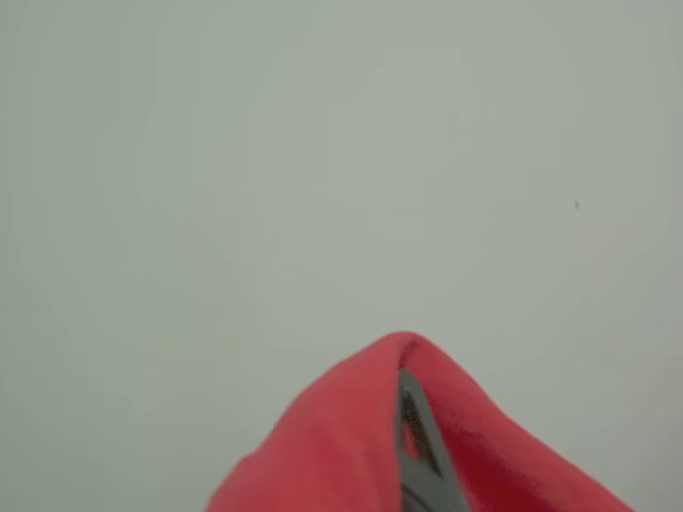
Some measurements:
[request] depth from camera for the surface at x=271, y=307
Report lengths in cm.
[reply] about 65 centimetres
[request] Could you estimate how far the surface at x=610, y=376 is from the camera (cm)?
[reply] about 57 centimetres
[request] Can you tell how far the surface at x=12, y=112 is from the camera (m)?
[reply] about 0.69 metres
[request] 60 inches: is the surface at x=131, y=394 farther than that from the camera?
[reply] nope
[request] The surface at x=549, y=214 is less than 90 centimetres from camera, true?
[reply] yep
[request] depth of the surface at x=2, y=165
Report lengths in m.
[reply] about 0.70 metres
